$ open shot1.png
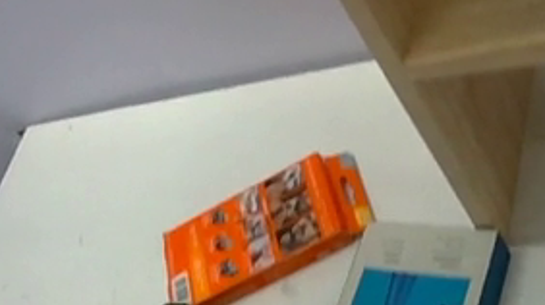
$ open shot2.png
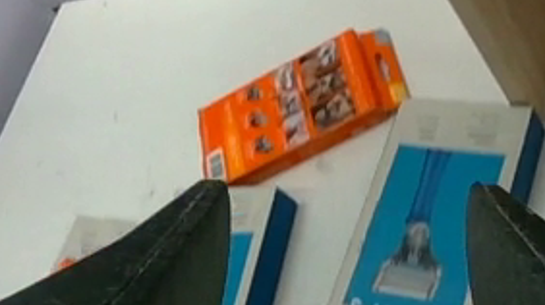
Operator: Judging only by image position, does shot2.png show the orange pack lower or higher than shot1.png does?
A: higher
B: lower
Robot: A
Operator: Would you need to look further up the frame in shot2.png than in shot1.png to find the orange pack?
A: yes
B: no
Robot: A
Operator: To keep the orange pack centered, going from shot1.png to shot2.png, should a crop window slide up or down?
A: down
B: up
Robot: B
